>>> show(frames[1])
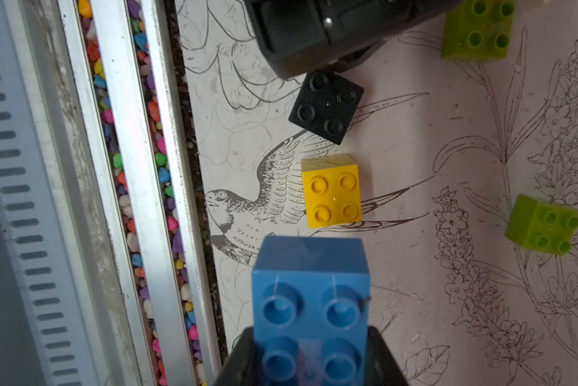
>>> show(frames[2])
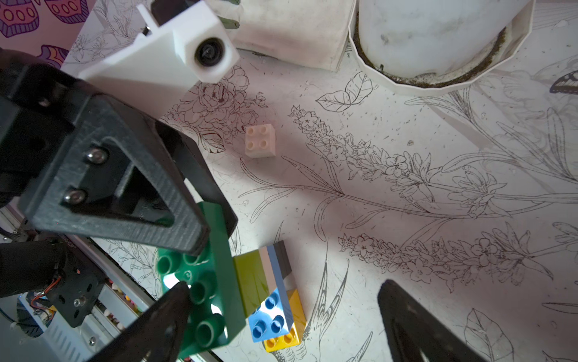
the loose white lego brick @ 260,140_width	37 mm.
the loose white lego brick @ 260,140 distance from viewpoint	236 mm.
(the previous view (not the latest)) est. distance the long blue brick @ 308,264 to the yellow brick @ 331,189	92 mm.
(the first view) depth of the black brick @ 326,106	164 mm.
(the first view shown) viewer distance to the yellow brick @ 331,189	171 mm.
